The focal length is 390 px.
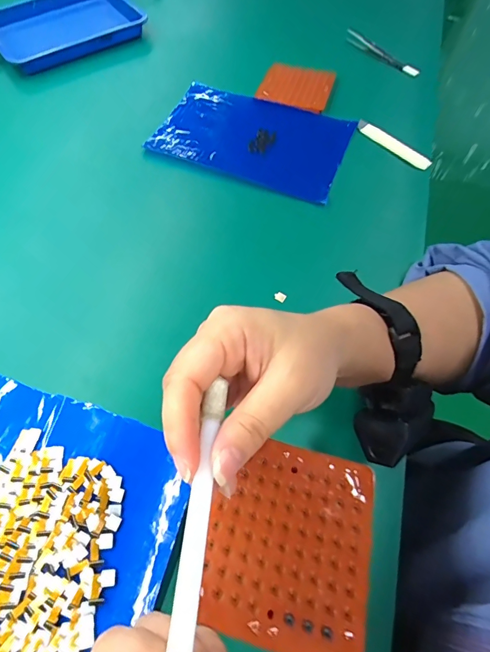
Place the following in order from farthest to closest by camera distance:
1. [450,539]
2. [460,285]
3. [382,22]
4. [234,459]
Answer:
[382,22] → [460,285] → [450,539] → [234,459]

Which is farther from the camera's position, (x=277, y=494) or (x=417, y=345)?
(x=417, y=345)

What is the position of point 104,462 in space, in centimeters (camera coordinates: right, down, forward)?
(-10.4, 9.9, 28.6)

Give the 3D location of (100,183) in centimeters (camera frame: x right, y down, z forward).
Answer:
(-17.2, -17.0, 43.9)

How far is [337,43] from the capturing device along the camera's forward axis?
612 millimetres

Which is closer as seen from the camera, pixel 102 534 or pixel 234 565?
pixel 234 565

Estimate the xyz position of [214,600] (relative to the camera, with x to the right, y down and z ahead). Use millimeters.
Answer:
(-15, 129, 194)

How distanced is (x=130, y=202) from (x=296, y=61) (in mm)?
606

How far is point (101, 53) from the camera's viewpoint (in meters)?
0.54

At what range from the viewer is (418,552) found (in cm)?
27.5

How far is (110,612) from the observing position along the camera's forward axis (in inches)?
9.85

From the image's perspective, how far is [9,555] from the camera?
25.8 centimetres

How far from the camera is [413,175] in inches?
17.50

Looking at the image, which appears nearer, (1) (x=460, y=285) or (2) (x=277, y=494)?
(2) (x=277, y=494)

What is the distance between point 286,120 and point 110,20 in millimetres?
375

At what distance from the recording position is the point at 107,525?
10.63 inches

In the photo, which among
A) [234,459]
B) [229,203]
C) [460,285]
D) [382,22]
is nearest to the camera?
[234,459]

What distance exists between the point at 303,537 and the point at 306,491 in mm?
21

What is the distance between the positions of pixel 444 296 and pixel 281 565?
20.9cm

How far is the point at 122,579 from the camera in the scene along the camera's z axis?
0.26 metres

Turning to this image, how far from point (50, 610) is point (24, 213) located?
36.9 centimetres

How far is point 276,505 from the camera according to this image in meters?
0.21

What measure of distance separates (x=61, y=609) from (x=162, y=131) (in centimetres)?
47.1
